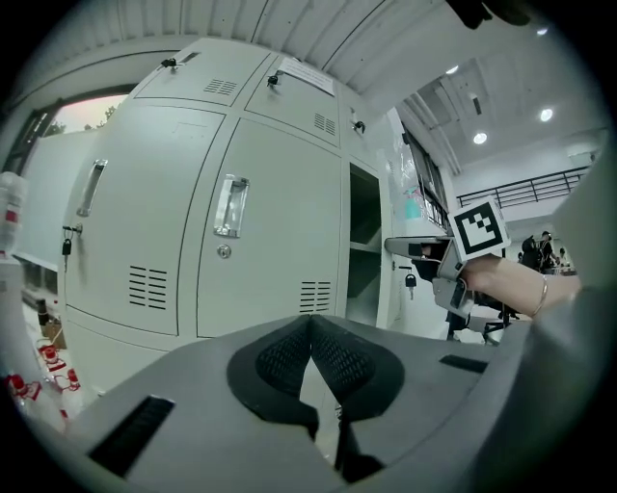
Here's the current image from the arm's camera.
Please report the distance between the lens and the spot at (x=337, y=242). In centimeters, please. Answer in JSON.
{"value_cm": 32.4}
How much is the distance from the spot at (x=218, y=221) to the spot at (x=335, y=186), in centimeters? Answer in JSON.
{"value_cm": 26.8}
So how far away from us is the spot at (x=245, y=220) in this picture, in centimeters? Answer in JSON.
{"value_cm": 23.6}
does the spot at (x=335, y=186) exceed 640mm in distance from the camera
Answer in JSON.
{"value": false}
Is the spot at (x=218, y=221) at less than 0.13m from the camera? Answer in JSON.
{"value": false}
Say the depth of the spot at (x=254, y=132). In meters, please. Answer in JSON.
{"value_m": 0.251}
